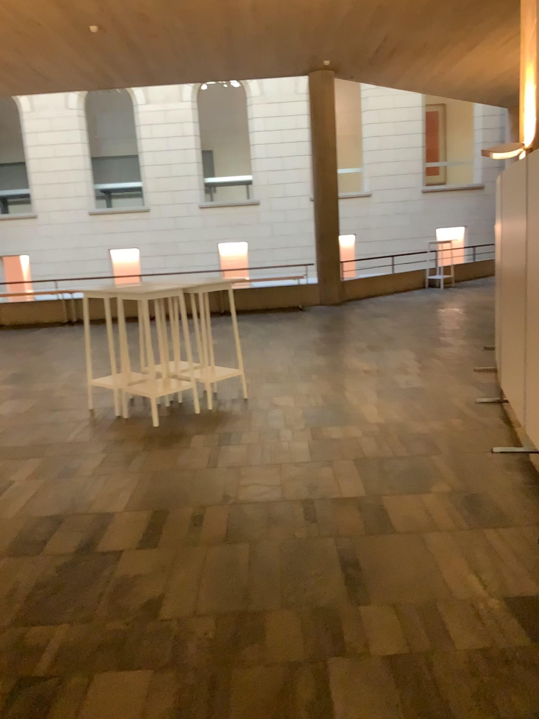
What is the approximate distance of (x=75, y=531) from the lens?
3289 millimetres

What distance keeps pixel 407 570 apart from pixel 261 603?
691mm

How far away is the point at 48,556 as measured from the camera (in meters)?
3.04

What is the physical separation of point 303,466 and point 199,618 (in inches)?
65.7

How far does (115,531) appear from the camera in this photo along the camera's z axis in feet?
10.7

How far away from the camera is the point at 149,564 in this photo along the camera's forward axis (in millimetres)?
2898

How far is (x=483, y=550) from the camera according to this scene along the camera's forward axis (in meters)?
2.85

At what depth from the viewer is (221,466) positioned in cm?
410

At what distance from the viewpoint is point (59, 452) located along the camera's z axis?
4551 millimetres

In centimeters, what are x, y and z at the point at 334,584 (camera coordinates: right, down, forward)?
(29, 103, 265)

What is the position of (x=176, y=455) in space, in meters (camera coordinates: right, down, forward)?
(-0.67, 0.75, 4.36)

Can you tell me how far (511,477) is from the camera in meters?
3.61

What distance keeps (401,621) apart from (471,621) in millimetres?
271

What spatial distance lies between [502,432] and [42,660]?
10.9 ft

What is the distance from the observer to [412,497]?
3457 millimetres

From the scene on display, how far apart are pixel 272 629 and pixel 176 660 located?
39cm

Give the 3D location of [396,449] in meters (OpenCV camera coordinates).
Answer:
(0.90, 0.69, 4.21)
